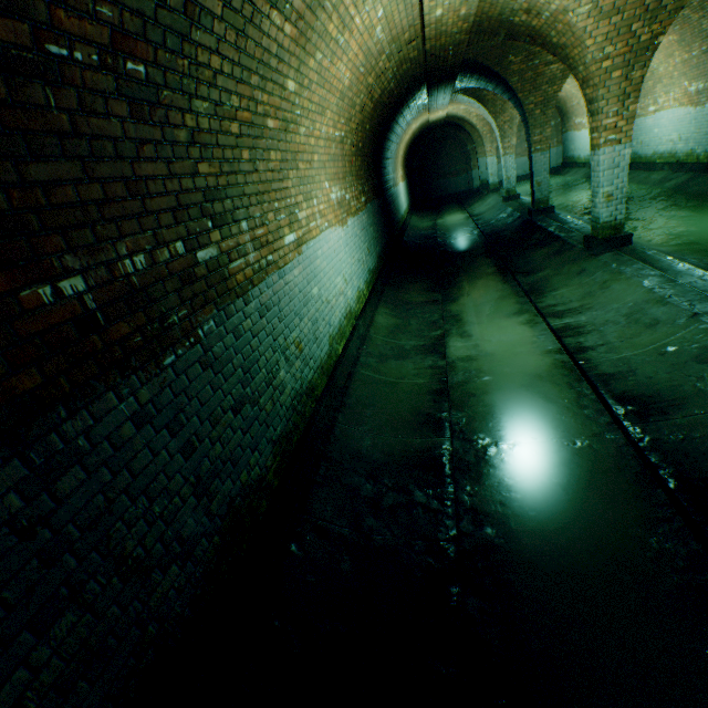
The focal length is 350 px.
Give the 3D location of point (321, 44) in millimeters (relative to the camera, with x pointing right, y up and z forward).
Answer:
(-354, 3354, 3840)

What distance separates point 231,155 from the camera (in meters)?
2.90

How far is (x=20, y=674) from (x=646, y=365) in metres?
5.46

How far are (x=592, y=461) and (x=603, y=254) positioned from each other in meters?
5.12

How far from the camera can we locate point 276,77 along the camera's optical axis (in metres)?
3.29

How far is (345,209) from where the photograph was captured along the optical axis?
263 inches

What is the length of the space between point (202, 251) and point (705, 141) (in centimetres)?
1529

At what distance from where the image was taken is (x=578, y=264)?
7012 millimetres

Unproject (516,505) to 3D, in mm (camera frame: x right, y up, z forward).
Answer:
(1445, -1346, 3156)

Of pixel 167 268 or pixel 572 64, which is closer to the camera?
pixel 167 268

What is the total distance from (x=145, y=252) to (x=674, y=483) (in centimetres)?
416

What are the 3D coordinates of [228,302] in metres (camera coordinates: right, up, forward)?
(-0.99, 0.41, 2.79)

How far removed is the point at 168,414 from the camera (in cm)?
210

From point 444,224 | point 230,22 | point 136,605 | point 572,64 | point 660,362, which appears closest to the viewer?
point 136,605

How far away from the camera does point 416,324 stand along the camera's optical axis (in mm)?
6918

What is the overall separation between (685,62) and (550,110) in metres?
4.91

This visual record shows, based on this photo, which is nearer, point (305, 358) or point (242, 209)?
point (242, 209)

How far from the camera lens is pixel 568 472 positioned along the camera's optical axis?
3307 millimetres

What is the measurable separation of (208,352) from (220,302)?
16.9 inches

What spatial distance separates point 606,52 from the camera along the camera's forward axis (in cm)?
550

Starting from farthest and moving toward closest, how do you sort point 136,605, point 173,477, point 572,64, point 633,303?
point 572,64, point 633,303, point 173,477, point 136,605

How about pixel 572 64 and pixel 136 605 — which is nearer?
pixel 136 605

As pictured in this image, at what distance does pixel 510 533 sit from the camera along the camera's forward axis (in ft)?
9.64
